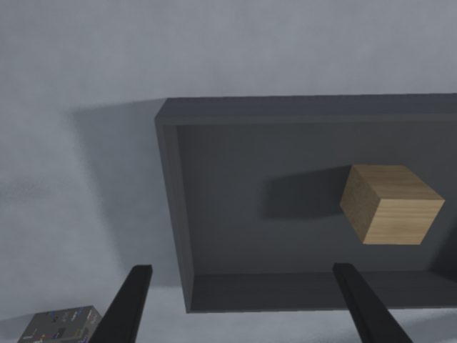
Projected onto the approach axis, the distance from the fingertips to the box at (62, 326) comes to nine centimetres.
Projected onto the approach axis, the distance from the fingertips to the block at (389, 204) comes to six centimetres.
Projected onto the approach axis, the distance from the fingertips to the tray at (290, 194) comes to eleven centimetres.
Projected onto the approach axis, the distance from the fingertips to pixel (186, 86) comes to twelve centimetres.
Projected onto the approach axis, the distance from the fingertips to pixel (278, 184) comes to eleven centimetres.
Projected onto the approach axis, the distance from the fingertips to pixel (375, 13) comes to twelve centimetres.
